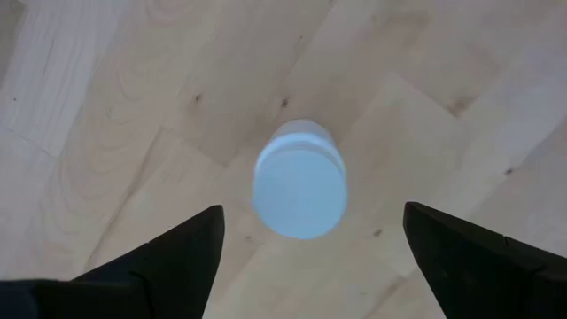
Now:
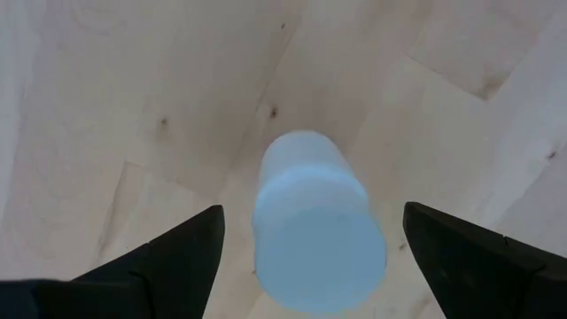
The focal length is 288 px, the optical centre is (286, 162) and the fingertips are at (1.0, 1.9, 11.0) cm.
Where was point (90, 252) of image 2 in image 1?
[116, 201]
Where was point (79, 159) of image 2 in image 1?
[126, 119]
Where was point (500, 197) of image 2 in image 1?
[463, 201]
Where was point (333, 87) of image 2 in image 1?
[335, 89]
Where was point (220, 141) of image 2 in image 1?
[238, 120]
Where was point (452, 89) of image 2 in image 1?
[429, 105]
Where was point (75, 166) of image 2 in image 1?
[122, 124]
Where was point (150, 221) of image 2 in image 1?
[170, 179]
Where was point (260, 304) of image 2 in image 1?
[251, 265]
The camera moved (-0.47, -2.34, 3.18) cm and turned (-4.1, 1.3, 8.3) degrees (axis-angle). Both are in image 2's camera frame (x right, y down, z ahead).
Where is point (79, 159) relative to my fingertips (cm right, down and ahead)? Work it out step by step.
Same point in image 1: (126, 119)
Lens distortion: small
Corrected for the turn = (126, 119) rotated by (4.1, -1.3, -8.3) degrees = (109, 122)
Disparity in y = 122 - 159 = -37 px
Pixels from centre = 122 - 162 = -40 px
Depth = (focal length × move down - pixels from centre × move ahead) / disparity = (288 × (-2.34) - (-40) × 3.18) / (-37) = (-673.92 - (-127.2)) / (-37) = -546.72 / (-37) = 14.8 cm
Right of the camera ≈ -10.8 cm
Down from the camera ≈ -0.2 cm
Offset = (right, down, depth) - fingertips = (-10.8, -0.2, 14.8) - (1.0, 1.9, 11.0) = (-11.8, -2.1, 3.8) cm
If I closed now, would that point be between the fingertips? no
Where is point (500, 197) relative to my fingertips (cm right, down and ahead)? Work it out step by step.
Same point in image 1: (463, 201)
Lens distortion: small
Corrected for the turn = (463, 201) rotated by (4.1, -1.3, -8.3) degrees = (456, 155)
Disparity in x = 456 - 500 = -44 px
Pixels from centre = 456 - 286 = 170 px
Depth = (focal length × move right - pixels from centre × move ahead) / disparity = (288 × (-0.47) - 170 × 3.18) / (-44) = (-135.36 - 540.6) / (-44) = -675.96 / (-44) = 15.4 cm
Right of the camera ≈ 11.6 cm
Down from the camera ≈ 1.9 cm
Offset = (right, down, depth) - fingertips = (11.6, 1.9, 15.4) - (1.0, 1.9, 11.0) = (10.6, 0.0, 4.4) cm
If I closed now, would that point be between the fingertips? no
